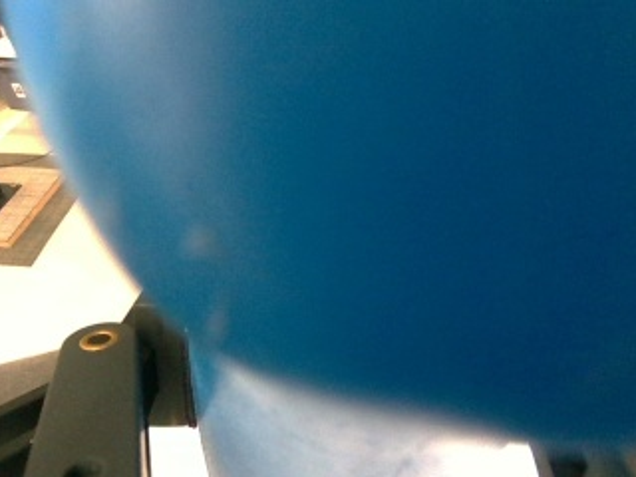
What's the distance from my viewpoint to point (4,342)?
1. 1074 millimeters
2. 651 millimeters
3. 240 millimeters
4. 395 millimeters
1. 1074 millimeters
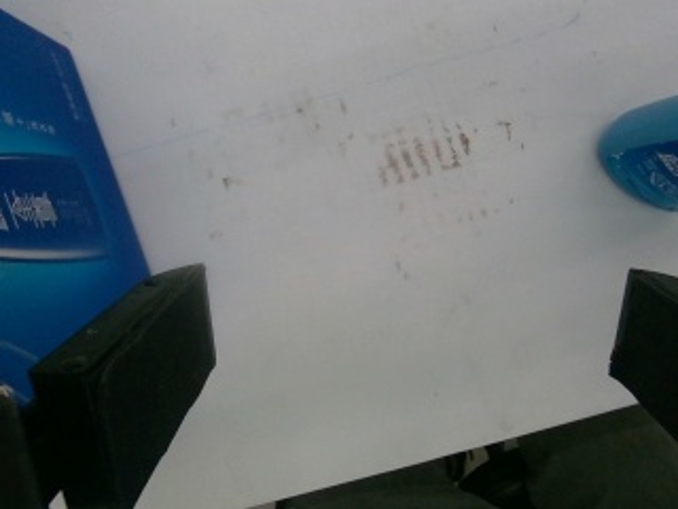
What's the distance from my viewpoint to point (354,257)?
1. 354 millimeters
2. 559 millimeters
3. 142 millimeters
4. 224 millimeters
1. 354 millimeters
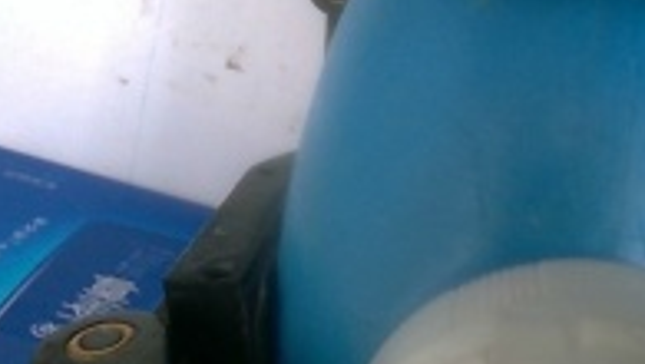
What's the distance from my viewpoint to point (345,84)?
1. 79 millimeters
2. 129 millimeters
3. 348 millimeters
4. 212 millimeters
1. 79 millimeters
